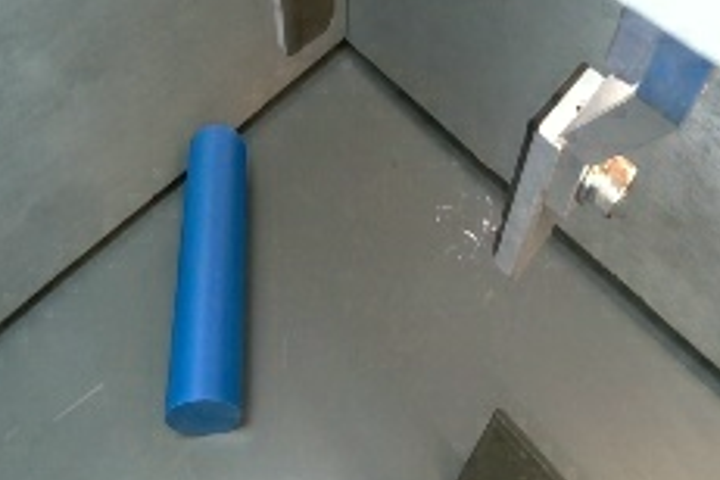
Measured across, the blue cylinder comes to 3.7 centimeters.
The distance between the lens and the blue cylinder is 25.9 centimeters.
